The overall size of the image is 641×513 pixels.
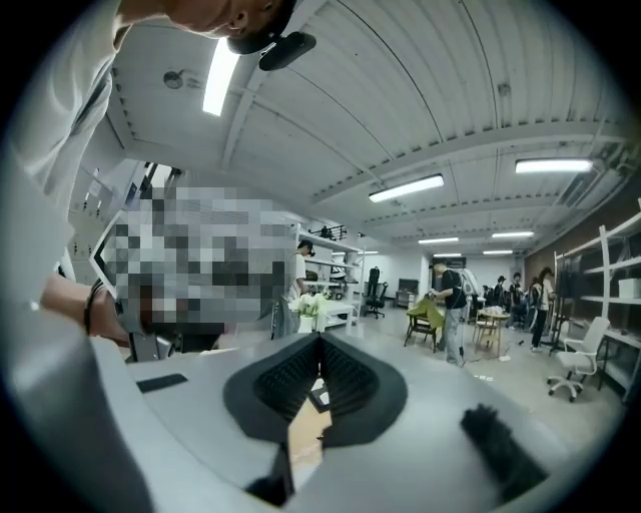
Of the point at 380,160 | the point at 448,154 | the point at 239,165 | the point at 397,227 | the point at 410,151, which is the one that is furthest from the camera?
the point at 397,227

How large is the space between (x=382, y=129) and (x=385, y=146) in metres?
0.28

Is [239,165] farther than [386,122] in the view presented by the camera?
Yes

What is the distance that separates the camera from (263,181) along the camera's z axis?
8.220 ft

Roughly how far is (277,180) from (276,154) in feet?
2.40

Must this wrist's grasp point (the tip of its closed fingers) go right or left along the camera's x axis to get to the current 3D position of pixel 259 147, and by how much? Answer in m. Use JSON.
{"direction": "left", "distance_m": 0.959}

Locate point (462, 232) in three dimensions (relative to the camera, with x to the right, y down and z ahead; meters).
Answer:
(4.333, -0.742, 3.764)

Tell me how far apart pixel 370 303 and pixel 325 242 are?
2.74 metres

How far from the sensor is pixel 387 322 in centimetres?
388.3

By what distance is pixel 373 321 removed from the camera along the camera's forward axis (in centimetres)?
393.5

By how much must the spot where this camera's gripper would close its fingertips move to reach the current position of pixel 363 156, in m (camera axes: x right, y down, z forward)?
(0.555, -1.508, 1.821)

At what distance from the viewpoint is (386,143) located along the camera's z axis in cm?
161.6

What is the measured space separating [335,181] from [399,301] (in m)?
5.33

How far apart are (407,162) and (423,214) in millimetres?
1943

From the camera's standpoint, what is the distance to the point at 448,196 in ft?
7.91

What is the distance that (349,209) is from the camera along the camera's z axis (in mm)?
3764

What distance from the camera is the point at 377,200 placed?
2.43 metres

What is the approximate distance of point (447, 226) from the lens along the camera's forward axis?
371.7cm

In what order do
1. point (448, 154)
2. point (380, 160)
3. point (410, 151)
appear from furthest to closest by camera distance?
point (380, 160), point (410, 151), point (448, 154)

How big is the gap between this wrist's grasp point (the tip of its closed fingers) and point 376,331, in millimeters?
3692

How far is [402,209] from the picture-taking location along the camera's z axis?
335.8 cm

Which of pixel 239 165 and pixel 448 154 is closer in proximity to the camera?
pixel 448 154

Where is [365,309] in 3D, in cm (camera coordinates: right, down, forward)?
(130.3, 174.2, 471.7)

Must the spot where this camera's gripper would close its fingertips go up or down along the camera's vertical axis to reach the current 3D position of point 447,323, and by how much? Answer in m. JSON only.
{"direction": "down", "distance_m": 0.931}

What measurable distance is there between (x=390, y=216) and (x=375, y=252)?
9.226ft

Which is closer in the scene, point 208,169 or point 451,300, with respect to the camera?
point 451,300

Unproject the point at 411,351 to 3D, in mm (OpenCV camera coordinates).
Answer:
(1461, 1622, 2112)
